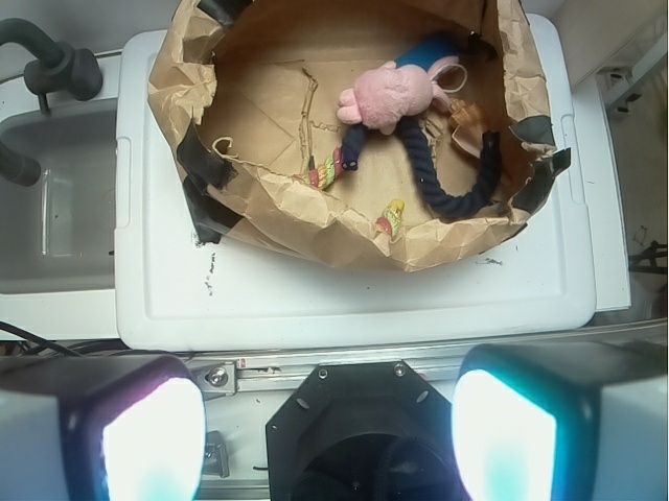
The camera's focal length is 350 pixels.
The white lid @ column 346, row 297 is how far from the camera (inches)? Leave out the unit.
11.1

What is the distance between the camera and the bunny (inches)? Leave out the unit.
10.1

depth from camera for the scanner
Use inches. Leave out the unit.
Not in frame.

